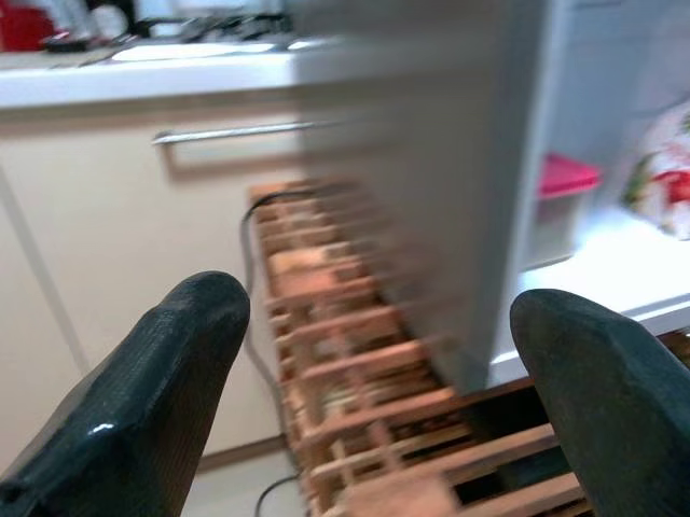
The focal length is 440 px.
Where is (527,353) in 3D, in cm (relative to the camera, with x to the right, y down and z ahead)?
(4.0, 2.0, 9.6)

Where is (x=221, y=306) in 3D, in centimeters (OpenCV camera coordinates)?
(-2.5, 0.9, 8.5)

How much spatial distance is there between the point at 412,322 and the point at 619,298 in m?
0.138

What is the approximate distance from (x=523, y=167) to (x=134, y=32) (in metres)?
0.887

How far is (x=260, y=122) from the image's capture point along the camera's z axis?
1.827ft

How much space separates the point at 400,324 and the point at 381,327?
0.050 ft

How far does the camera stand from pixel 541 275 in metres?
0.313

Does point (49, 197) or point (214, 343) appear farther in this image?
point (49, 197)

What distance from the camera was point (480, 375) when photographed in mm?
256

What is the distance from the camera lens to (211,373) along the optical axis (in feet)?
0.264

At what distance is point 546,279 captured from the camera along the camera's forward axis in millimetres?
308

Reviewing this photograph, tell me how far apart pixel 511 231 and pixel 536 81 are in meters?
0.070

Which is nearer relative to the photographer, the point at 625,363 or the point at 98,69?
the point at 625,363

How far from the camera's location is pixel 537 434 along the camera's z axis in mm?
242

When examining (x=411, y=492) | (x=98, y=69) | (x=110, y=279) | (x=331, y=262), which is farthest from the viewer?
(x=110, y=279)

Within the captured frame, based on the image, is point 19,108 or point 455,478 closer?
point 455,478

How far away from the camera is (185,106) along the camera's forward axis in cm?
52.3

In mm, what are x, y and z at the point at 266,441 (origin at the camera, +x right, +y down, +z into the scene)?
(-170, 365, 887)

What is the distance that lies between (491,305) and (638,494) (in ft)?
0.566

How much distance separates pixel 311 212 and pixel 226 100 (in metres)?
0.177

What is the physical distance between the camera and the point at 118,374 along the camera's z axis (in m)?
0.061

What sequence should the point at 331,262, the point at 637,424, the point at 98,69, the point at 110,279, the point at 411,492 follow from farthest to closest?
the point at 110,279 → the point at 98,69 → the point at 331,262 → the point at 411,492 → the point at 637,424

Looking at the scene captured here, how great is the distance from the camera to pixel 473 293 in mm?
224
